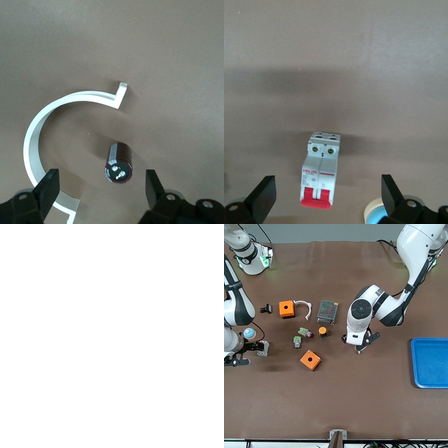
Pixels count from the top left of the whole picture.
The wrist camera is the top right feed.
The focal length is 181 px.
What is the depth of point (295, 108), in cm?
24.0
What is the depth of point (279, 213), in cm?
28.4
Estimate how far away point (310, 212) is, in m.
0.280
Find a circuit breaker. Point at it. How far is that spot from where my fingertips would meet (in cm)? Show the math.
Where the fingertips would meet: at (328, 178), depth ≈ 16.4 cm
Circuit breaker: at (320, 169), depth ≈ 19.0 cm
Ahead = object depth - fingertip depth = 19.0 - 16.4 = 2.6 cm
Right of the fingertips ≈ -1.0 cm
Down from the fingertips ≈ 0.0 cm
Distance = √(ahead² + right² + down²) = √(2.6² + (-1.0)² + 0.0²) = 2.8 cm
